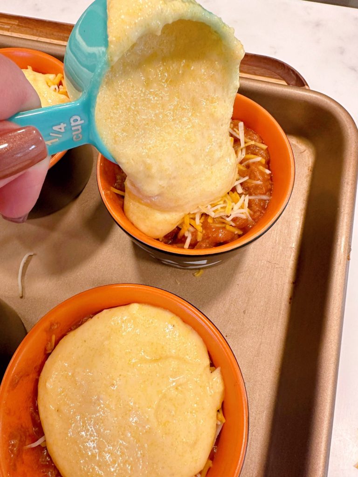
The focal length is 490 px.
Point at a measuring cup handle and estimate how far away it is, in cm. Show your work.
Pixel: (59, 124)
Edges: (9, 120), (88, 126)
Size in the image = √((88 − 9)² + (126 − 120)²) = 79 px
Actual size ≈ 3.7 cm
Depth = focal length × actual size ÷ size in the image = 490 × 3.7 ÷ 79 = 22.9 cm
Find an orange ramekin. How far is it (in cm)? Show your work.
Pixel: (225, 250)
Edges: (133, 238), (292, 153)
Size in the image = √((292 − 133)² + (238 − 153)²) = 180 px
Actual size ≈ 10.7 cm
Depth = focal length × actual size ÷ size in the image = 490 × 10.7 ÷ 180 = 29.1 cm
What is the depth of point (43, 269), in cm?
32.1
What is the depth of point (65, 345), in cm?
26.7
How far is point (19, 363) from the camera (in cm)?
25.3
